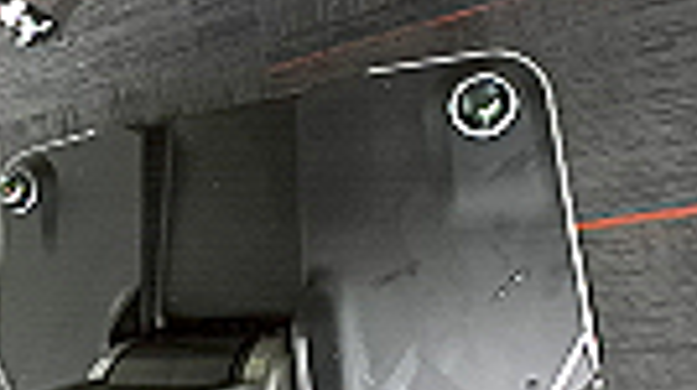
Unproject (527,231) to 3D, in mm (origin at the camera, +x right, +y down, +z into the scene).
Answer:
(142, 29, 374)

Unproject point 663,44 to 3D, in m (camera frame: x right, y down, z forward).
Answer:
(0.401, -0.193, 0.625)

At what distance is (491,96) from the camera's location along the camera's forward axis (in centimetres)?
39.2

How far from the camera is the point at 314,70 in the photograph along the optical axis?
73.9cm

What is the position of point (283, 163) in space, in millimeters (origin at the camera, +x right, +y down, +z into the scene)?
(-70, -33, 485)

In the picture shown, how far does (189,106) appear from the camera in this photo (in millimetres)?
789

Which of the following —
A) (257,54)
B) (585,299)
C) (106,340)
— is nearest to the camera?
(585,299)

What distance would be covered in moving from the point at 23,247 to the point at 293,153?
0.354 m

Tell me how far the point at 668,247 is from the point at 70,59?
103.5 centimetres

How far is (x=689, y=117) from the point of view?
0.614 metres

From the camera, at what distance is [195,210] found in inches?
19.66

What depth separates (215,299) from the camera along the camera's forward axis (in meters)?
0.463

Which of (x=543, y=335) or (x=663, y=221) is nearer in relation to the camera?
(x=543, y=335)

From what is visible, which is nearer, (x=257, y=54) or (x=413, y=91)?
(x=413, y=91)

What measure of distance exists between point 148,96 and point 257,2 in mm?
259

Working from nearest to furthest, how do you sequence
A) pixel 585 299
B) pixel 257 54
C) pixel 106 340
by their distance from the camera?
pixel 585 299, pixel 106 340, pixel 257 54

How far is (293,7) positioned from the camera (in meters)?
0.752

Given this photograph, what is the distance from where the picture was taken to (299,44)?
0.747m

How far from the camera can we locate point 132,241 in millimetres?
478

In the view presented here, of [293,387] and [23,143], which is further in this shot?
[23,143]

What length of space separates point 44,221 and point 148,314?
186 mm

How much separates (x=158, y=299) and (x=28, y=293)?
6.91 inches

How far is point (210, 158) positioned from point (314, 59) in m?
0.305
